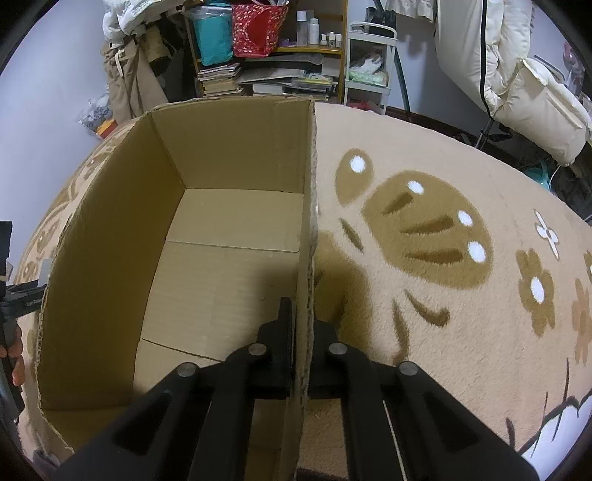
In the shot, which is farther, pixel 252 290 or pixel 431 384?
pixel 252 290

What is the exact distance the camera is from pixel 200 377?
0.064m

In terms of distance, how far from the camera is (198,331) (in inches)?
6.66

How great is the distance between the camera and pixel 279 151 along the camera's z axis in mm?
188

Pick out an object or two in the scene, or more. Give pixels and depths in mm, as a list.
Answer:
- cardboard box (229,229): 213 mm
- butterfly rug (425,177): 264 mm

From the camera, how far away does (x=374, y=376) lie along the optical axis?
62 mm

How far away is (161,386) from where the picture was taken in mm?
54

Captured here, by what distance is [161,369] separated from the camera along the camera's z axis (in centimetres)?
15.0

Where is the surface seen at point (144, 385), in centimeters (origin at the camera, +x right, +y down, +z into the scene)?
(-13.3, 12.1, 14.0)

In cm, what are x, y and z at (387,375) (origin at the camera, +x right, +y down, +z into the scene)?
(3.2, 4.5, 6.7)

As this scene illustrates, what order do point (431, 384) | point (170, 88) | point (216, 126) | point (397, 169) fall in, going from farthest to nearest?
1. point (170, 88)
2. point (397, 169)
3. point (216, 126)
4. point (431, 384)

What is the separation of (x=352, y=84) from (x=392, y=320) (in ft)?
3.175

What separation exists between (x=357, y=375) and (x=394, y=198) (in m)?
0.224

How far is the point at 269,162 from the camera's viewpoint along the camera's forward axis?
0.658 ft

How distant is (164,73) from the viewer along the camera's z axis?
30.12 inches

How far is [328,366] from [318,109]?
0.404m

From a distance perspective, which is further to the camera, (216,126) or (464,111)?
(464,111)

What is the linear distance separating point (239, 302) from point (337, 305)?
8.1cm
